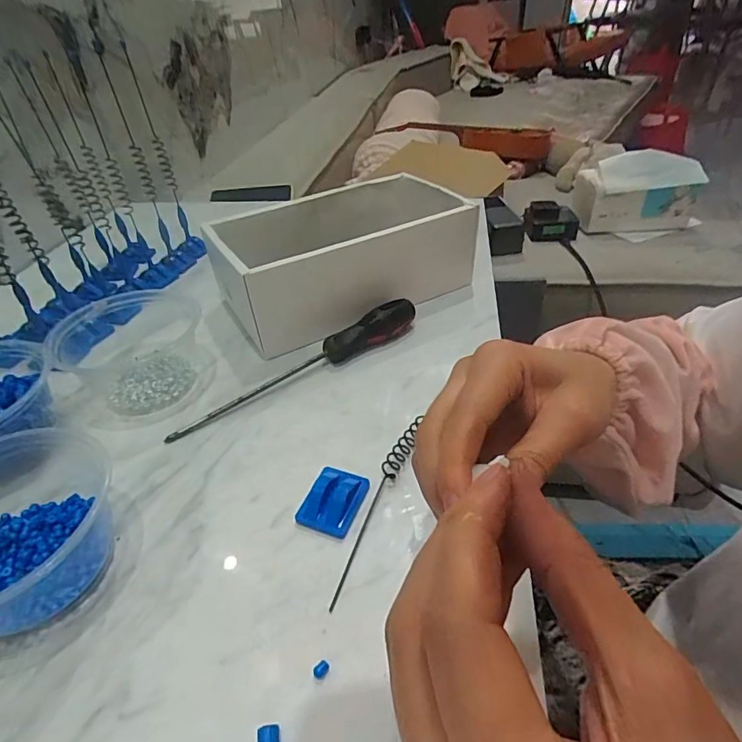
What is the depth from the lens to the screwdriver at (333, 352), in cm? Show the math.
Edges: (166, 437), (415, 312)
True size across the view ~ 24.0 cm
Apparent size = sqrt((415 - 166)**2 + (437 - 312)**2) = 279 px
Focal length ~ 460 px
Distance = focal length * true size / apparent size = 460 * 24.0 / 279 = 39.6 cm
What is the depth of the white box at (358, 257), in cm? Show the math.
Edges: (223, 297), (480, 210)
True size across the view ~ 28.8 cm
Apparent size = sqrt((480 - 223)**2 + (297 - 210)**2) = 271 px
Distance = focal length * true size / apparent size = 460 * 28.8 / 271 = 48.9 cm
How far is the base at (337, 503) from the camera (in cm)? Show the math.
Edges: (347, 472), (317, 532)
True size across the view ~ 4.3 cm
Apparent size = sqrt((347 - 317)**2 + (532 - 472)**2) = 67 px
Distance = focal length * true size / apparent size = 460 * 4.3 / 67 = 29.5 cm
